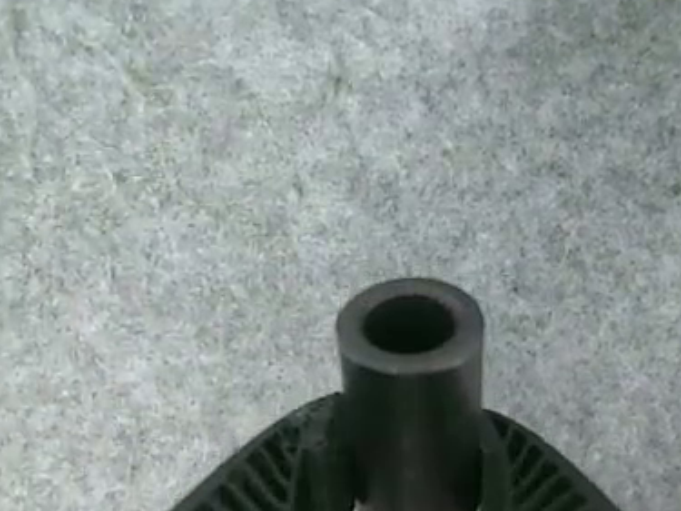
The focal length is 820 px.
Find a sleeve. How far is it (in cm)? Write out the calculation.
Location: (409, 404)
Opposite edges: (345, 413), (483, 413)
Span in pixels = 483 - 345 = 138 px
Physical span ~ 2.0 cm
Distance = focal length * physical span / span in pixels = 820 * 2.0 / 138 = 11.9 cm
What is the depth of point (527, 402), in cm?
25.6
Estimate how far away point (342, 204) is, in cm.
24.9
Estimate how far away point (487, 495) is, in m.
0.124
